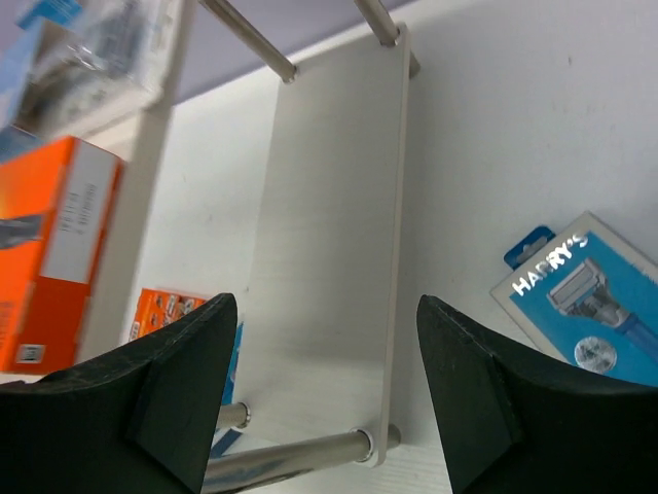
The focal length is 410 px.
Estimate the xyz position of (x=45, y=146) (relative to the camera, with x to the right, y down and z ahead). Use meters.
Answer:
(-0.129, -0.045, 0.183)

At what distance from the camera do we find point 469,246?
440 millimetres

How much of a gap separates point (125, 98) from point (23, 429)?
196 mm

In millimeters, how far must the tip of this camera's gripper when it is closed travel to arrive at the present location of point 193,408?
60

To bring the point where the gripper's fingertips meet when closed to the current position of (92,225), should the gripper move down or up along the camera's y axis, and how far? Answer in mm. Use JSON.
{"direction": "up", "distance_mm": 27}

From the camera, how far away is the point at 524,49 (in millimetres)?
460

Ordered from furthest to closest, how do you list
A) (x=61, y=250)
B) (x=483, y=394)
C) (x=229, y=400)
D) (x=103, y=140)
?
1. (x=229, y=400)
2. (x=103, y=140)
3. (x=61, y=250)
4. (x=483, y=394)

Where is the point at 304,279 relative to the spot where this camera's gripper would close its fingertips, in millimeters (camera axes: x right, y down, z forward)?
(-23, 20, 323)

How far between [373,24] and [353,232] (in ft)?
0.793

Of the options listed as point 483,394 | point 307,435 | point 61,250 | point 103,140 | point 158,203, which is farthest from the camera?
point 158,203

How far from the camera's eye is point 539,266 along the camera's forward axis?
366 mm

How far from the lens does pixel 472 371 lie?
90mm

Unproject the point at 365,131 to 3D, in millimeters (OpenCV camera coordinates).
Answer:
(45, -135, 476)

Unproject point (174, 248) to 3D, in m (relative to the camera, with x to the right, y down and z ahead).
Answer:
(-0.281, 0.005, 0.743)

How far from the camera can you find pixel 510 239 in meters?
0.417

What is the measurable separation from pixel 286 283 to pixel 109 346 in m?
0.315

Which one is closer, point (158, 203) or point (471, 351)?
point (471, 351)

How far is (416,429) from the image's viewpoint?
0.423m

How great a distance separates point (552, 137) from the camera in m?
0.419

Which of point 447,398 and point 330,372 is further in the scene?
point 330,372

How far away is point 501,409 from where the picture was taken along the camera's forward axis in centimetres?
7.5

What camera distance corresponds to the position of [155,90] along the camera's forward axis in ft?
0.636

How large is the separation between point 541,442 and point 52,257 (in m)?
0.177

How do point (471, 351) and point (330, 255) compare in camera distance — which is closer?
point (471, 351)

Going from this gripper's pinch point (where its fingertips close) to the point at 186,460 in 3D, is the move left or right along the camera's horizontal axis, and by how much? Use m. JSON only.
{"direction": "left", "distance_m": 0.032}

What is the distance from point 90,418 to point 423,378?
1.357 ft

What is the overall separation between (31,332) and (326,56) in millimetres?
500
